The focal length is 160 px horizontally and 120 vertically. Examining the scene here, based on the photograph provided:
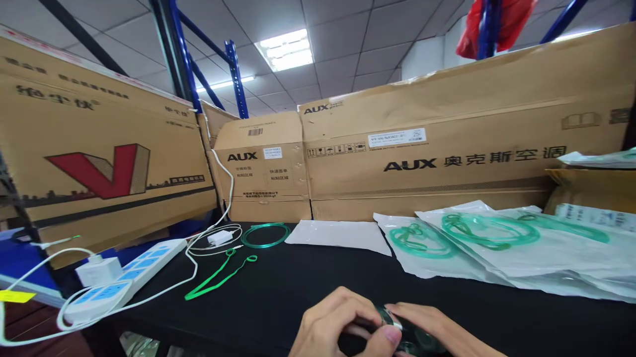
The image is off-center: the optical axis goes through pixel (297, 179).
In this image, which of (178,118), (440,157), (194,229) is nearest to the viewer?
(440,157)

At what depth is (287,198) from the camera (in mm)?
570

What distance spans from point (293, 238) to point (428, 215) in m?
0.398

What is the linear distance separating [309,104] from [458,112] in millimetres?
415

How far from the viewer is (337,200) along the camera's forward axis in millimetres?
526

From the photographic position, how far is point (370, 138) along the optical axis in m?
0.465

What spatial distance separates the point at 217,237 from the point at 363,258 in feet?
1.343

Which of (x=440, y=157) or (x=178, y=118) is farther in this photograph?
(x=178, y=118)

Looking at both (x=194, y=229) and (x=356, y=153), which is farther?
(x=194, y=229)

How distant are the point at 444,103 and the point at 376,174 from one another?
0.301 metres

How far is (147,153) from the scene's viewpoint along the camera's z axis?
16.61 inches

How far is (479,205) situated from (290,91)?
286.4 cm

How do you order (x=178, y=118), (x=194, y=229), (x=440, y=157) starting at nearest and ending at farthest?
(x=440, y=157) → (x=178, y=118) → (x=194, y=229)

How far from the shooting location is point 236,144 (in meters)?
0.580

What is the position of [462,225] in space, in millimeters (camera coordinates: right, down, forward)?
(405, 151, 385)

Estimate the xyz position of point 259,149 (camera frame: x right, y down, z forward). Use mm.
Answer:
(-133, -140, 550)

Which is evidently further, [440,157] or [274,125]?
[274,125]

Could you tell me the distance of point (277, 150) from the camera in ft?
1.769

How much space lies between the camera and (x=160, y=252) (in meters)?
0.412

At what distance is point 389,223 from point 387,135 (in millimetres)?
342

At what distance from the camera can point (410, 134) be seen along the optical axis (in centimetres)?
43.7

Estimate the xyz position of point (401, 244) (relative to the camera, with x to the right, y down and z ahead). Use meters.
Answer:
(0.249, 0.206, 0.375)

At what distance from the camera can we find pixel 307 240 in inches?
16.43
